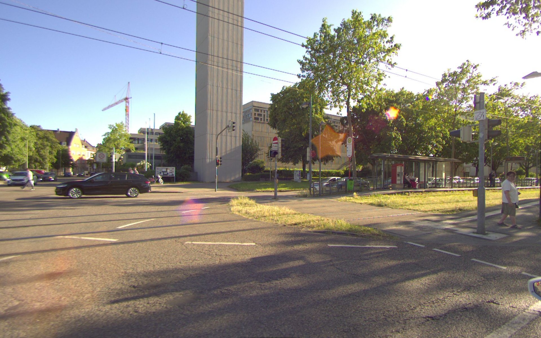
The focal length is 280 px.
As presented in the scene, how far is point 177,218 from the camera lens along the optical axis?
7.97 metres

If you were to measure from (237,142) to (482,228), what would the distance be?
106 feet

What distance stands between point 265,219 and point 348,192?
33.6ft

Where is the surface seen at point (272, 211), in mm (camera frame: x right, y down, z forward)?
(-20, 1301, 9279)

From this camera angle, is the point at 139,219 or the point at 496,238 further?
the point at 139,219

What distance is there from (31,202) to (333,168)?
58427mm

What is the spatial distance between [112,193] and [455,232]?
17620 millimetres

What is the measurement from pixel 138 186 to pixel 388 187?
16.8 m

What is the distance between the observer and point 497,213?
8324 mm

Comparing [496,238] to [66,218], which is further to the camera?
[66,218]

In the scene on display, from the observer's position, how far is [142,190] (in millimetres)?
17072

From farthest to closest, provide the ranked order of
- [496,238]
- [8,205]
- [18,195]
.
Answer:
1. [18,195]
2. [8,205]
3. [496,238]

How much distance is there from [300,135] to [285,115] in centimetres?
424

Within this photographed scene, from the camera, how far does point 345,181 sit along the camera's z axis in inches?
731

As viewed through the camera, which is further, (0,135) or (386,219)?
(0,135)

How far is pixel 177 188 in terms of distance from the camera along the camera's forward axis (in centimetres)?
2291

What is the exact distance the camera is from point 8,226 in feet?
21.7

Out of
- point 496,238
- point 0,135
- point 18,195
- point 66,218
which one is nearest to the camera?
point 496,238

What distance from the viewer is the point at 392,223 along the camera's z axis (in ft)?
25.4

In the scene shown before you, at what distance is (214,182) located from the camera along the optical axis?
102ft

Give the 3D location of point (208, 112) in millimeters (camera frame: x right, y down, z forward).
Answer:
(-8208, -7130, 35269)

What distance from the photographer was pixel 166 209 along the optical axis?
9.69 metres

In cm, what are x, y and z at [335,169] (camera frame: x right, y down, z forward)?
(1472, -34, 6497)
